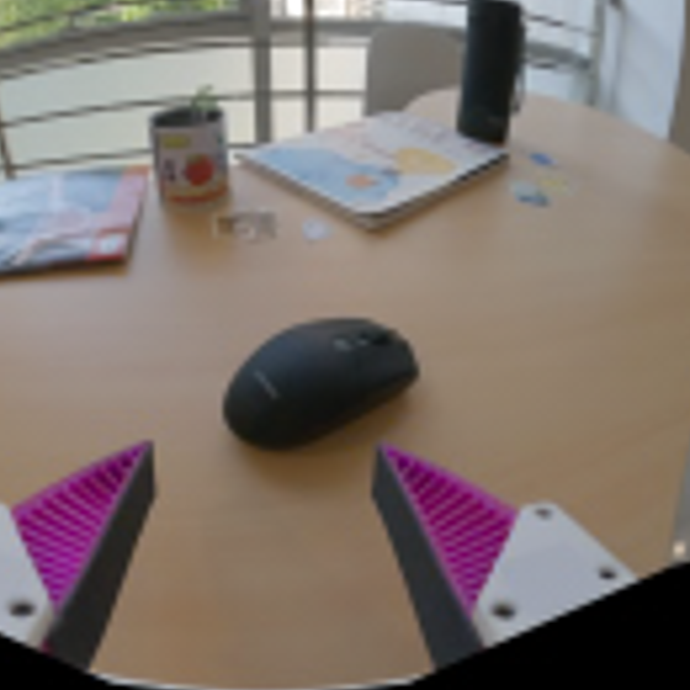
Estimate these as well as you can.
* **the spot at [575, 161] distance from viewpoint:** 0.580 metres.
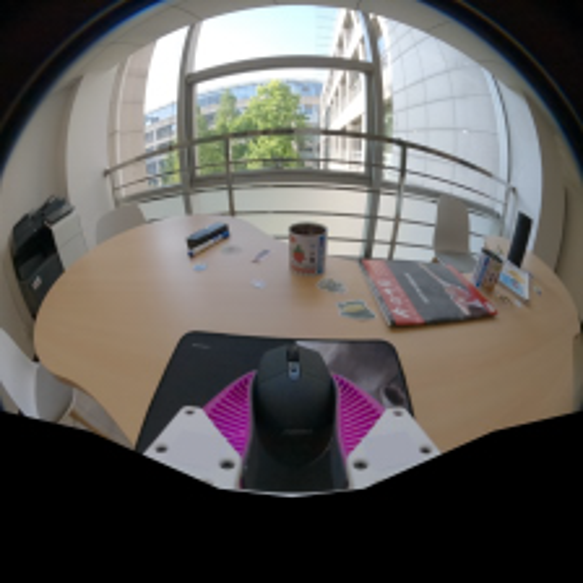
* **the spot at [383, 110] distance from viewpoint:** 1.150 metres.
